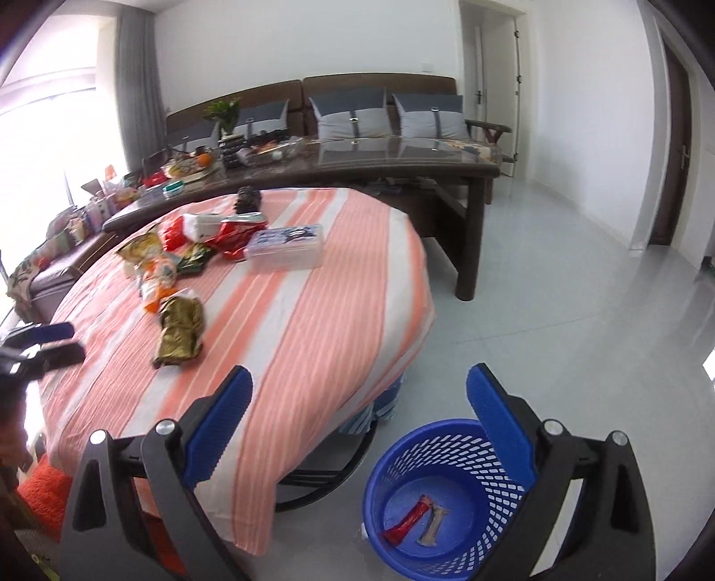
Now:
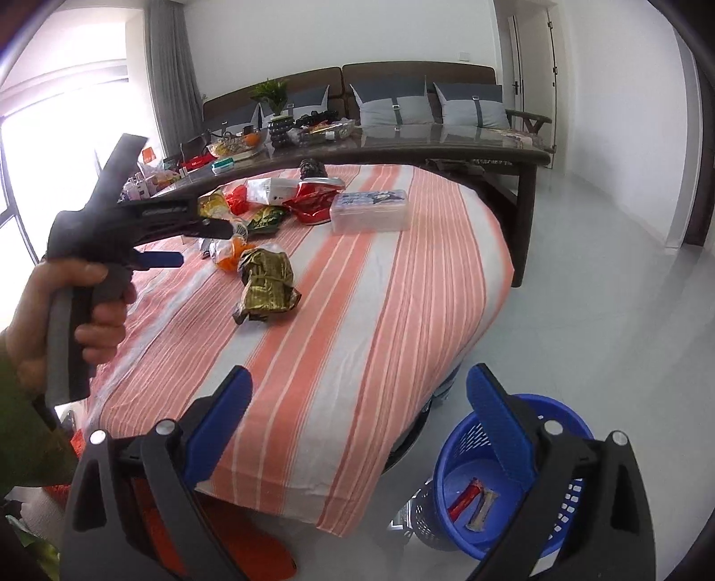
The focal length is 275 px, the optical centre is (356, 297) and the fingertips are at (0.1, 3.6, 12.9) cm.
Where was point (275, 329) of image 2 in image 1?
[186, 373]
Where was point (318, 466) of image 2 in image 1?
[217, 495]
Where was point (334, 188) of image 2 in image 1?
[255, 225]
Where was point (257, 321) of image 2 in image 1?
[172, 365]
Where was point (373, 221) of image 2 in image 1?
[286, 260]
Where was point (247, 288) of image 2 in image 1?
[162, 337]
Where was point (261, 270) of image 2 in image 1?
[175, 318]
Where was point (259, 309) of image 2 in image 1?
[169, 357]
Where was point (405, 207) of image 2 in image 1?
[317, 244]
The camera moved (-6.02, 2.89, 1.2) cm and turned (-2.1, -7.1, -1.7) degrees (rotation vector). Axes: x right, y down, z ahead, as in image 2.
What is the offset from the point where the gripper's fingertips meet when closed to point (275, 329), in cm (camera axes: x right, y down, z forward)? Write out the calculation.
In image 1: (186, 373)
Lens distortion: too large to triangulate
Depth ≈ 20.0 cm
Right of the camera ≈ -6.1 cm
Down from the camera ≈ 2.4 cm
From the fingertips = (right, down, depth) - fingertips = (-6.1, 2.4, 20.0) - (0.1, 3.6, 12.9) = (-6.2, -1.2, 7.1) cm
Would closing now pinch that exact spot? no
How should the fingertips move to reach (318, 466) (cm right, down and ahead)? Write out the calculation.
In image 1: (217, 495)
Lens distortion: too large to triangulate
Depth ≈ 13.8 cm
Right of the camera ≈ -2.2 cm
Down from the camera ≈ 9.9 cm
From the fingertips = (right, down, depth) - fingertips = (-2.2, 9.9, 13.8) - (0.1, 3.6, 12.9) = (-2.3, 6.3, 0.9) cm
Would closing now pinch that exact spot? no
